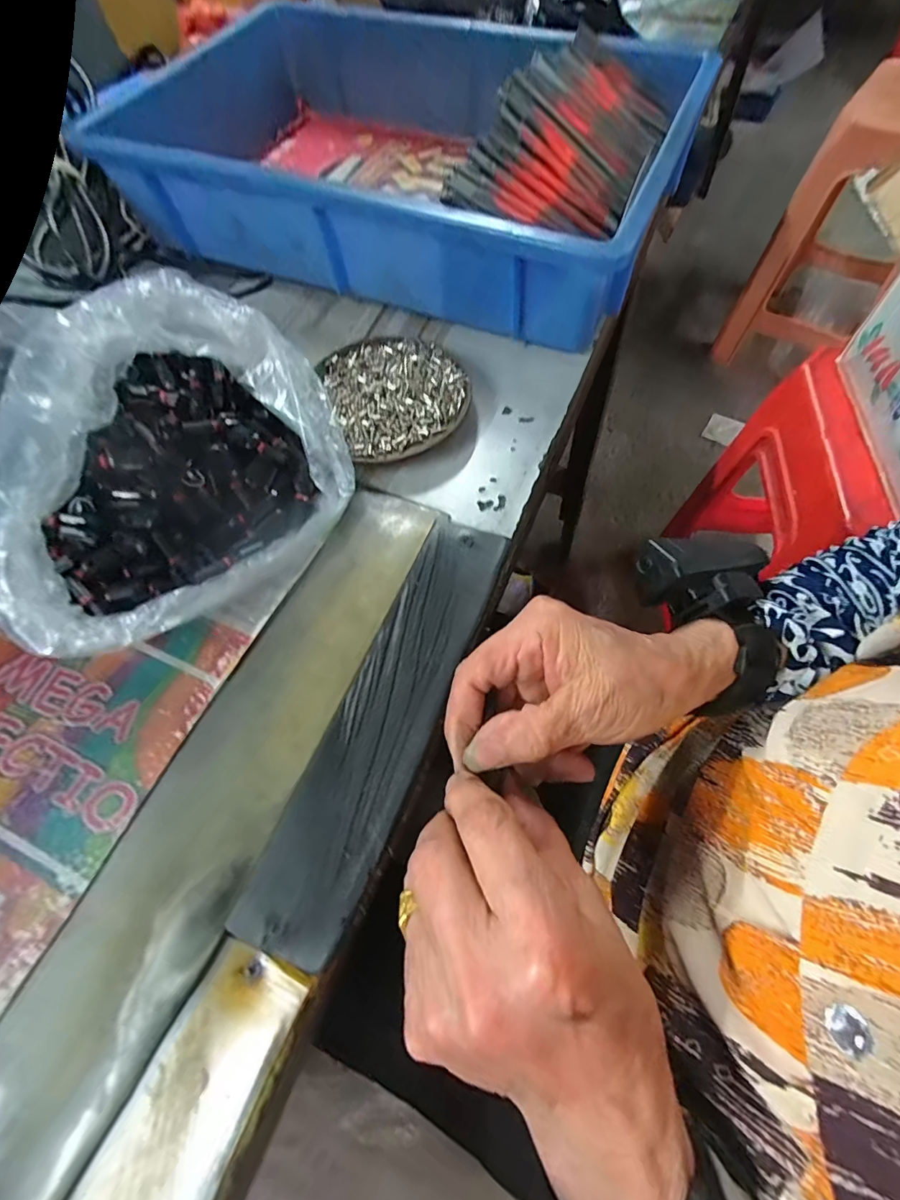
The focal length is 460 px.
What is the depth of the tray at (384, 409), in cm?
31.6
